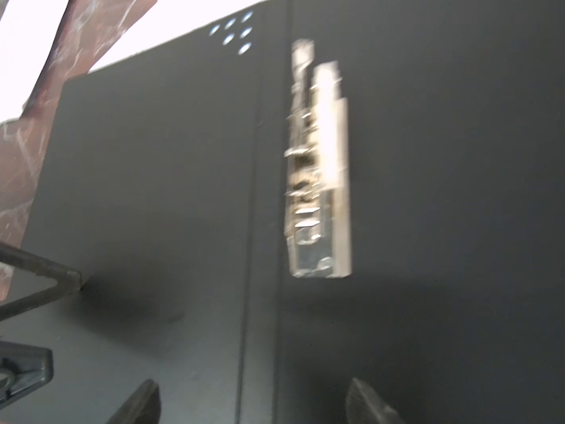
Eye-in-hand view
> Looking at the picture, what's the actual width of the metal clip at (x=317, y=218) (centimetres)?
3.4 centimetres
